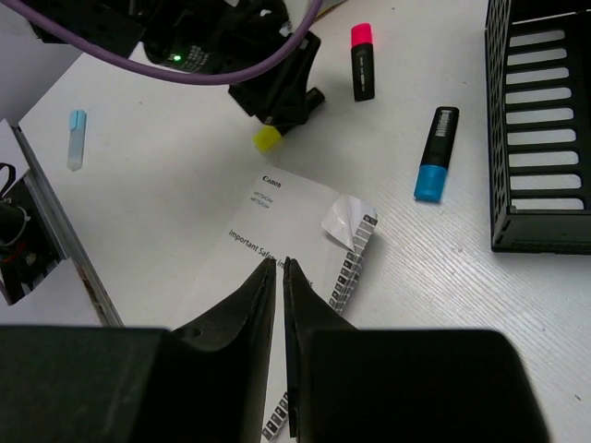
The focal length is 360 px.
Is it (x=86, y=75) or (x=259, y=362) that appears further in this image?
(x=86, y=75)

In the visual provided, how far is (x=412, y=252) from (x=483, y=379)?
1.109 ft

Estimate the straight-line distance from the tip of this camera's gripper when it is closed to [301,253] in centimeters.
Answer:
22.7

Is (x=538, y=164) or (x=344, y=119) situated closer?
(x=538, y=164)

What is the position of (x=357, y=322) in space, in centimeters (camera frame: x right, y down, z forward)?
(6.0, 9.3, 35.2)

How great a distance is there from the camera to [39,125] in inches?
27.03

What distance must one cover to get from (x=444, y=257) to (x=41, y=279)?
1.835ft

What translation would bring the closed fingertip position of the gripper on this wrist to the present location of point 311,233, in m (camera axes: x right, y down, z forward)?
(0.023, -0.009, 0.224)

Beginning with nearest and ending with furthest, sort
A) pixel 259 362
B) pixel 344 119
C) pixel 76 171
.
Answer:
pixel 259 362 < pixel 344 119 < pixel 76 171

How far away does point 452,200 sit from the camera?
14.05 inches

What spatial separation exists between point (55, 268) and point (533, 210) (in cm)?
59.6

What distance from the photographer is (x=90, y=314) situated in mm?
474

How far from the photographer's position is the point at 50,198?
599 mm

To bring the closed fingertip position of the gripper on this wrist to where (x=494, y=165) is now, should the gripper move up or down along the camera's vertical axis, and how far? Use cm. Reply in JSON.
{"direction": "up", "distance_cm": 7.3}

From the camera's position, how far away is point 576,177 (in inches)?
12.64

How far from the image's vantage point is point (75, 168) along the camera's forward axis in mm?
597

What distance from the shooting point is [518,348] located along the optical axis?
0.297 m

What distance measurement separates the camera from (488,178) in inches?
13.81

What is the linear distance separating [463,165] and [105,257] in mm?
471

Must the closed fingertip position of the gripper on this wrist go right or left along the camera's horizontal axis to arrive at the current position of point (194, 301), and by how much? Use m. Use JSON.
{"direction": "left", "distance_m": 0.113}

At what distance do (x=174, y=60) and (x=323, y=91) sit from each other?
22.2 cm

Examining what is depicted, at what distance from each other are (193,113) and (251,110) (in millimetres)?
198

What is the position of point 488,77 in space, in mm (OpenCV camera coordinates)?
(208, -161, 387)

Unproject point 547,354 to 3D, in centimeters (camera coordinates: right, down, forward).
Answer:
(20.3, 10.3, 28.9)

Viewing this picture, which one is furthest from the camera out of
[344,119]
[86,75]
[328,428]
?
[86,75]

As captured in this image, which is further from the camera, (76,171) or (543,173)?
(76,171)

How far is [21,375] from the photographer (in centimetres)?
3.1
